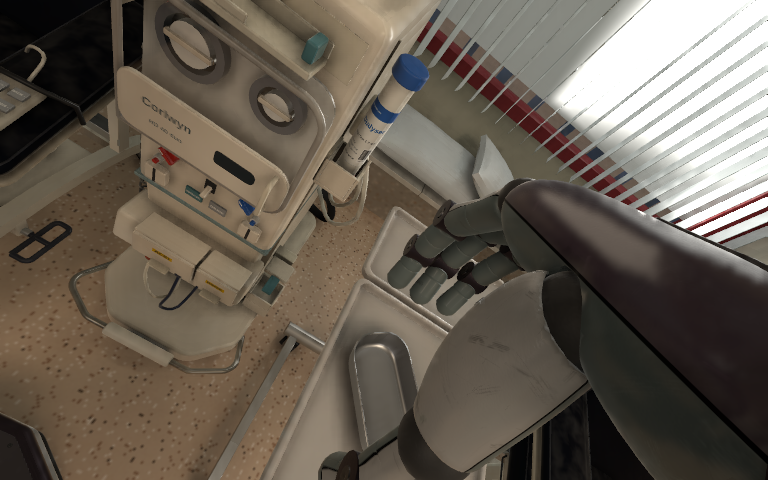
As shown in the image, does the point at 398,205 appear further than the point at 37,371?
Yes

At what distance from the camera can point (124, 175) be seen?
1.44 m

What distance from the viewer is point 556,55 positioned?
1.57m

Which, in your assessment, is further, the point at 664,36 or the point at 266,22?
the point at 664,36

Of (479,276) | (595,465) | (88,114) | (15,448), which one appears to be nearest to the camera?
(479,276)

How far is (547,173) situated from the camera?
75.52 inches

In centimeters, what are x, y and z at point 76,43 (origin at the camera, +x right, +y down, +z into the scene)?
(-60.9, -38.9, 72.2)

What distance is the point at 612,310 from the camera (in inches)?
2.56

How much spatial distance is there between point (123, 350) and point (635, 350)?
57.28 inches

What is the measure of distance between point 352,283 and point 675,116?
1606mm

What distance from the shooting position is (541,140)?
176.3 cm

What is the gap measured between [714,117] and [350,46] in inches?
71.50

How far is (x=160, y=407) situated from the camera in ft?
3.76

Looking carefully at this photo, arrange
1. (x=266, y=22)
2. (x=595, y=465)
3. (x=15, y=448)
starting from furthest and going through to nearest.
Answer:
(x=595, y=465)
(x=15, y=448)
(x=266, y=22)

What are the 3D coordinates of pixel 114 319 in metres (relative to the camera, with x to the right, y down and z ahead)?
(-0.809, 0.239, 1.094)

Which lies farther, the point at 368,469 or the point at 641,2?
the point at 641,2

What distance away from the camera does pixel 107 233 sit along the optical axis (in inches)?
51.67

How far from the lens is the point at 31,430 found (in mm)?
819

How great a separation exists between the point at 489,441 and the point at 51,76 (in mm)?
932

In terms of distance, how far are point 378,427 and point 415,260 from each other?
1.546ft

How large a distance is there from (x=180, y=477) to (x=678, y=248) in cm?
141.0

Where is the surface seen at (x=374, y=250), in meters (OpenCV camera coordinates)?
(-0.019, 0.021, 0.738)

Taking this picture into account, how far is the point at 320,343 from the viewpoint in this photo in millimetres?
1397
